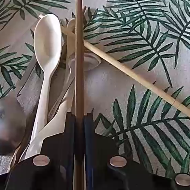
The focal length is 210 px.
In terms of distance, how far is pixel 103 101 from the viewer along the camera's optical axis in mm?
182

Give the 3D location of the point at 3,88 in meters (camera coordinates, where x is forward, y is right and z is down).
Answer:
(0.192, -0.088, -0.004)

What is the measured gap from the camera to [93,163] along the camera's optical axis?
0.08m

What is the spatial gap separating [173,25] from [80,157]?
18.9cm

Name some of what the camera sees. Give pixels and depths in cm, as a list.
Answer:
- white spoon (48, 49): 20.0 cm
- metal spoon (4, 126): 16.3 cm
- dark brown chopstick (79, 49): 15.1 cm

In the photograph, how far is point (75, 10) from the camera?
24.2cm

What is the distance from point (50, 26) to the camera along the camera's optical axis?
0.20 meters

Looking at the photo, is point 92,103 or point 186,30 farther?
point 186,30

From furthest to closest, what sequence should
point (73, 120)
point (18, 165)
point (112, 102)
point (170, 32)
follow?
point (170, 32)
point (112, 102)
point (73, 120)
point (18, 165)

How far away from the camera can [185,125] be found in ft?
0.55

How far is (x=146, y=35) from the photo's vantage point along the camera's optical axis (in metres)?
0.22

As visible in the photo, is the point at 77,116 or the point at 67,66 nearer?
the point at 77,116

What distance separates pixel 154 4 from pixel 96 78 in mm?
133

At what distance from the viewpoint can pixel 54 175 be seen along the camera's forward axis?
0.08 meters

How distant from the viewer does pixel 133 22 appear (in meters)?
0.23

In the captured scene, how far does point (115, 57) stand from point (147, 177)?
0.485 feet

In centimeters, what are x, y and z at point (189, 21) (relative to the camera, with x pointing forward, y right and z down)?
(22.6, 11.7, -8.5)

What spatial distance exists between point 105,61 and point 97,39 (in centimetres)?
3.2
